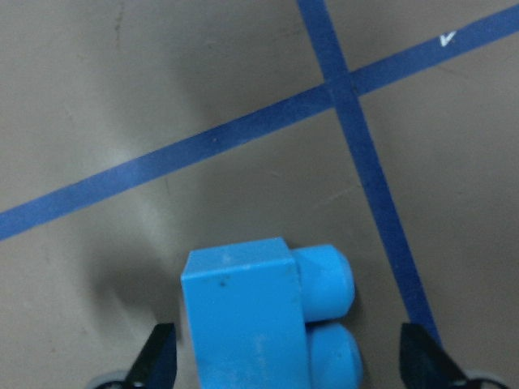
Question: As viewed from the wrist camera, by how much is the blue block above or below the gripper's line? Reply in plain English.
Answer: 1.2 inches up.

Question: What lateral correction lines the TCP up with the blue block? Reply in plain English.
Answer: Something like 0.6 inches to the left.

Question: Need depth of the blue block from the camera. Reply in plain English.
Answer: Around 4.8 inches.

